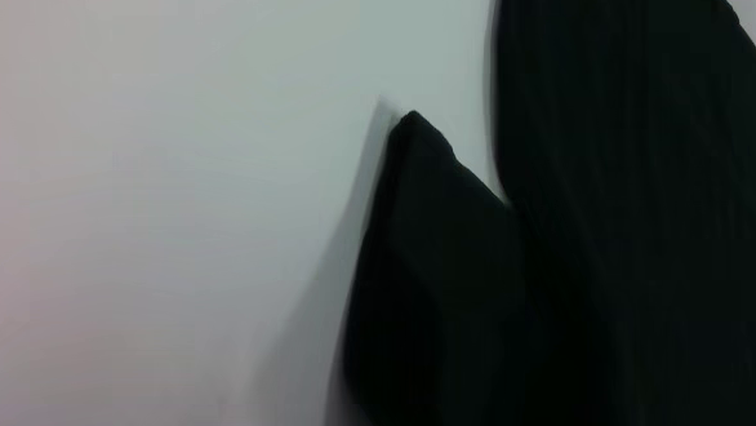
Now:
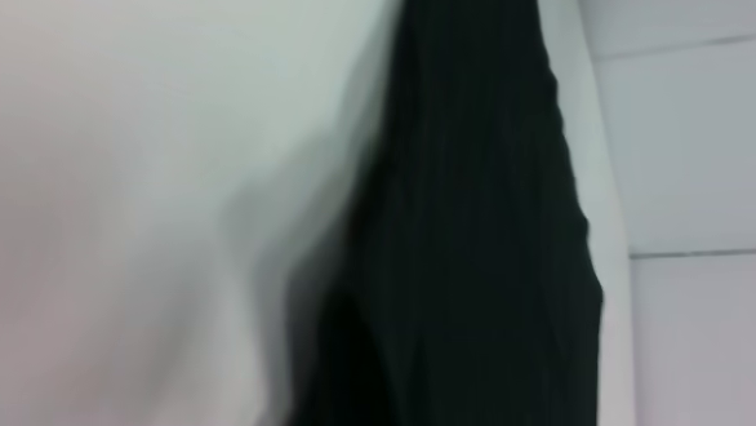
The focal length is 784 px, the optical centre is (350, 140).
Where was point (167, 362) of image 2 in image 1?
out of view
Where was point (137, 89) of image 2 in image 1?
[250, 257]
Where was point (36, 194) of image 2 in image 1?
[186, 403]
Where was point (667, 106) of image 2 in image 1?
out of view
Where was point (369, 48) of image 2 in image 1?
[477, 73]
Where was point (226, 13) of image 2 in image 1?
[315, 133]
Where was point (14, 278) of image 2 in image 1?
out of view
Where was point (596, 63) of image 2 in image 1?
out of view
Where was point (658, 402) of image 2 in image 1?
out of view
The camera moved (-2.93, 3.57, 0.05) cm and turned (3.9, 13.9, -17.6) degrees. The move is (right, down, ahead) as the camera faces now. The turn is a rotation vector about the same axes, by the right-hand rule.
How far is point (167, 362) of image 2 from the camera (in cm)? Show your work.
Match in image 1: out of view, so can't triangulate
Estimated depth: about 17.1 cm
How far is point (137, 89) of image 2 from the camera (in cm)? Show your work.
Match in image 1: (250, 257)
Lens distortion: small
With the camera's turn undone = (250, 257) rotated by (-3.9, -13.9, 17.6) degrees = (4, 252)
Shift in y = 252 - 89 = 163 px
Pixels from centre = 252 - 140 = 112 px
Depth = (focal length * move down - pixels from centre * move ahead) / shift = (784 * 3.57 - 112 * 0.05) / 163 = (2798.88 - 5.6) / 163 = 2793.28 / 163 = 17.1 cm
